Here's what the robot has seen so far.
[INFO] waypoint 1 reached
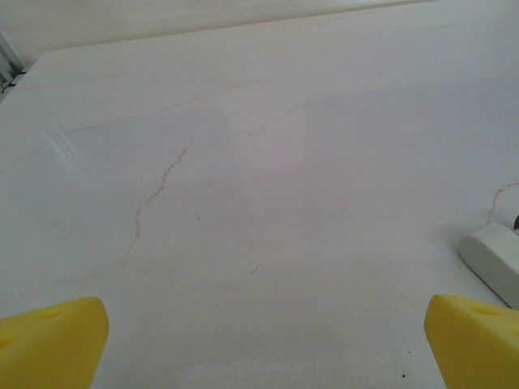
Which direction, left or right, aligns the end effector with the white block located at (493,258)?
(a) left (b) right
(b) right
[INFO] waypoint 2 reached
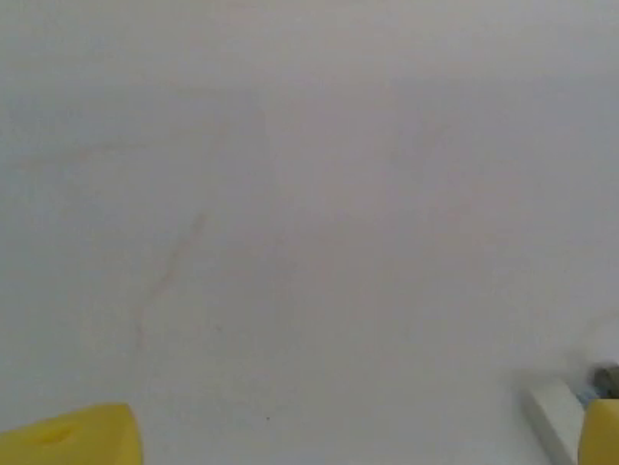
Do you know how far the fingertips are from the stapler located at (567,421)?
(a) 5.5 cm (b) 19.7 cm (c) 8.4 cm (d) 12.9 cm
(b) 19.7 cm
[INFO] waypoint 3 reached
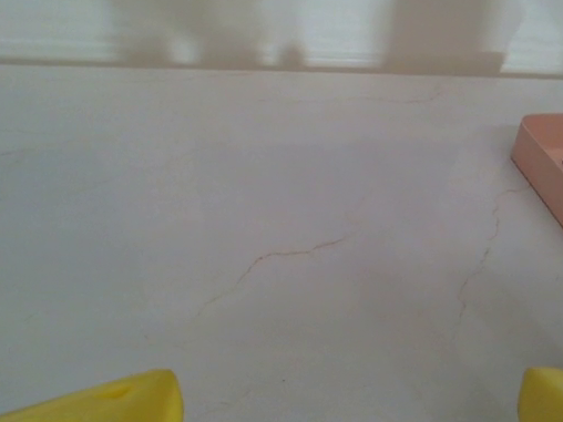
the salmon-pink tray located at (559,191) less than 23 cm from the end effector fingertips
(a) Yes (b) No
(b) No
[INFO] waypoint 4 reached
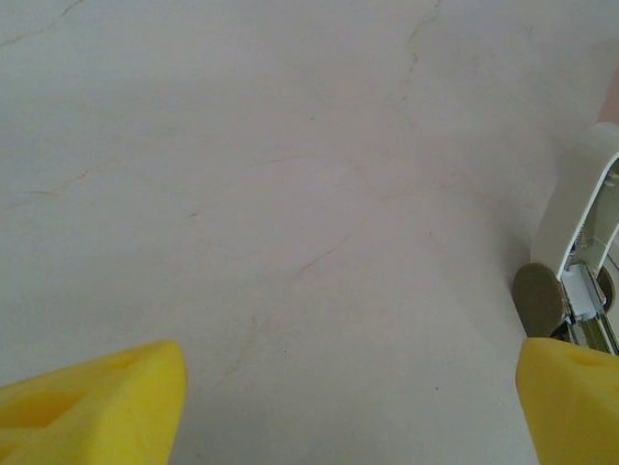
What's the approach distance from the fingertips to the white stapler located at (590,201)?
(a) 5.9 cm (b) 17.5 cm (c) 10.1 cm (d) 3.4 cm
(a) 5.9 cm
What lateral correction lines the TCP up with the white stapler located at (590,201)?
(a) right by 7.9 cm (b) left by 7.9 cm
(a) right by 7.9 cm
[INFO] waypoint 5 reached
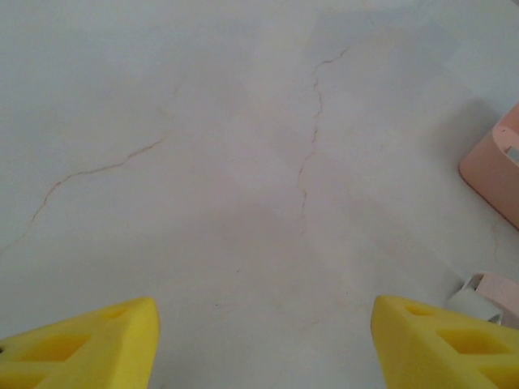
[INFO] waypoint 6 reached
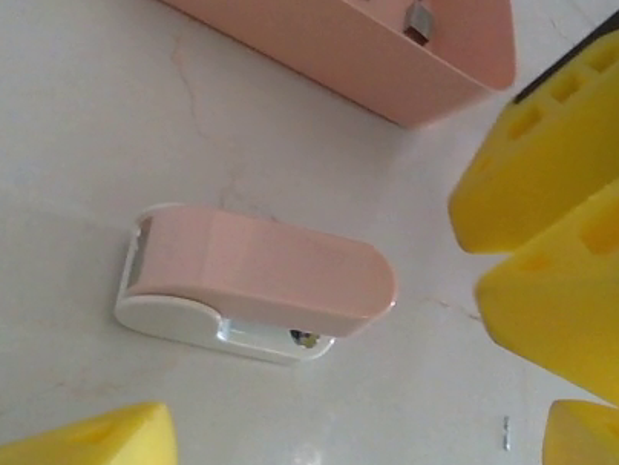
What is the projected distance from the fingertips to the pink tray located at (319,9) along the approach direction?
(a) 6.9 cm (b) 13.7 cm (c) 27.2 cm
(b) 13.7 cm
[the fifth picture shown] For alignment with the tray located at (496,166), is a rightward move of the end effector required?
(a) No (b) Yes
(b) Yes
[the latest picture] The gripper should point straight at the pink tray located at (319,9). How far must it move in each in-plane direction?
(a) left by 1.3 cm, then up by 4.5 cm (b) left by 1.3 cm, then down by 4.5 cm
(a) left by 1.3 cm, then up by 4.5 cm
